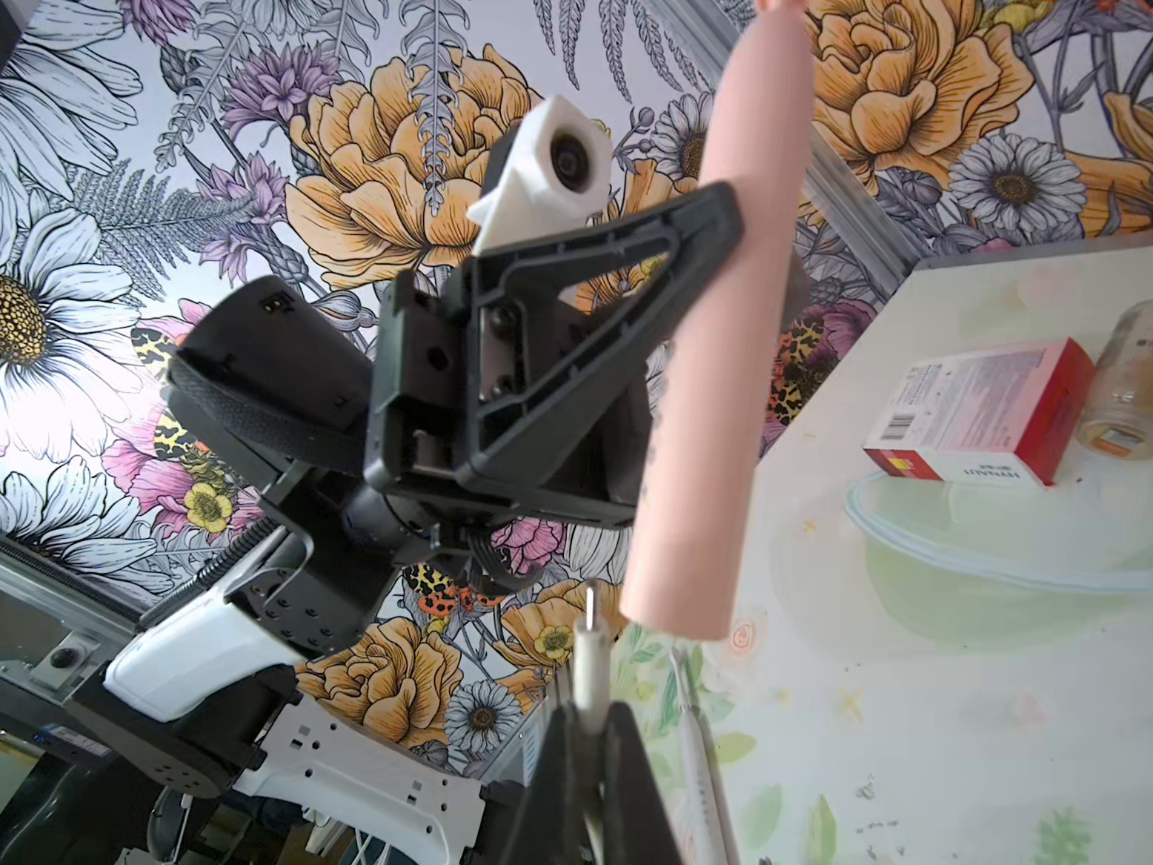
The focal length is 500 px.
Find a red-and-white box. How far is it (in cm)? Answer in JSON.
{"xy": [980, 415], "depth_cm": 38.6}
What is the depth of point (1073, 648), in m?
0.299
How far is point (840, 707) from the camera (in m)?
0.392
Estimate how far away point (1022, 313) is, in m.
0.462
